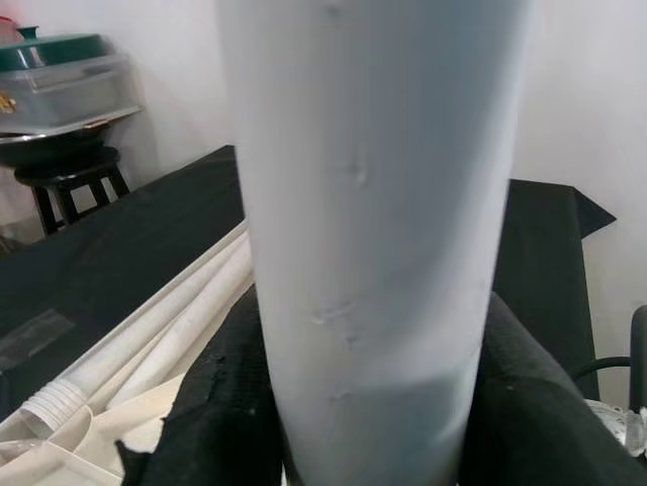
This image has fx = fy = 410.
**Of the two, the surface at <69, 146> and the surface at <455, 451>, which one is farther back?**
the surface at <69, 146>

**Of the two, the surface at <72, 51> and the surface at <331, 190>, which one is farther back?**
the surface at <72, 51>

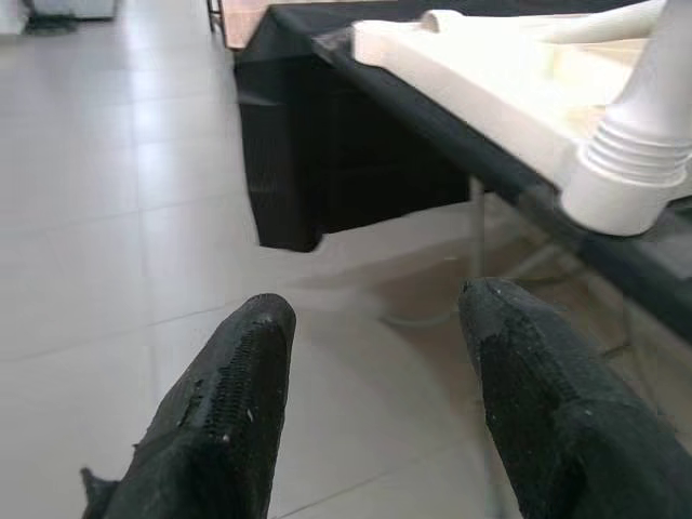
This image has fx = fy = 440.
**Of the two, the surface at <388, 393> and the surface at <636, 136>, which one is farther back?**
the surface at <388, 393>

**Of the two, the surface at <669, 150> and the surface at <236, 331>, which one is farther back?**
the surface at <669, 150>

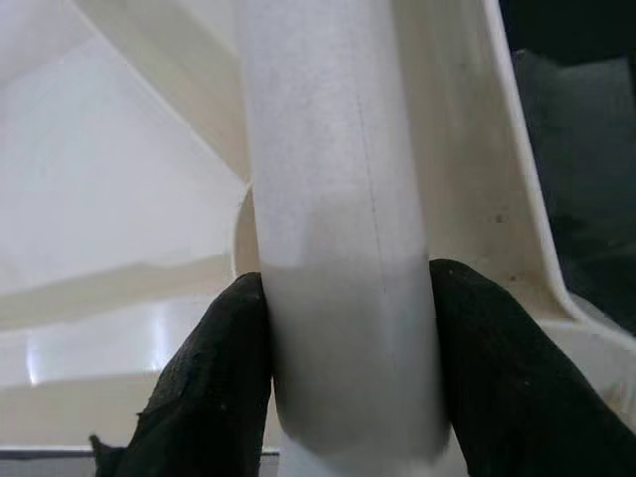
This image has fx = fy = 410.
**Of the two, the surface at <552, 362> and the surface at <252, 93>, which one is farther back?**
the surface at <252, 93>

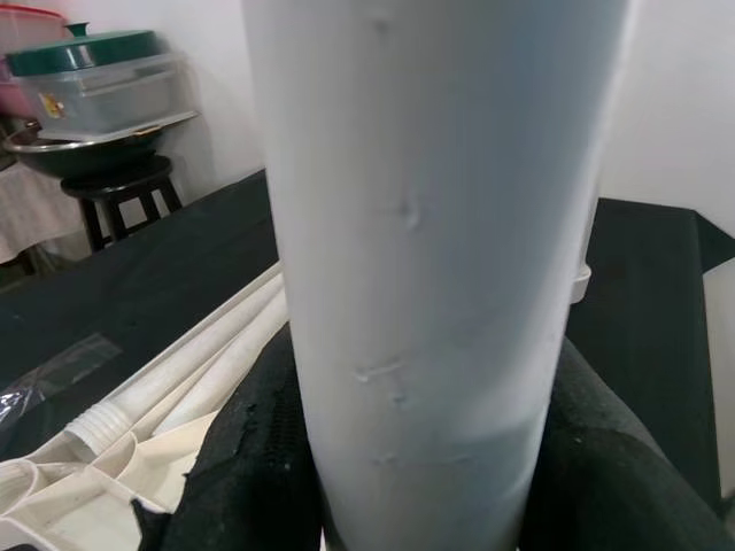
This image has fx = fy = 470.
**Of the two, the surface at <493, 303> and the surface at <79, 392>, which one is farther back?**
the surface at <79, 392>

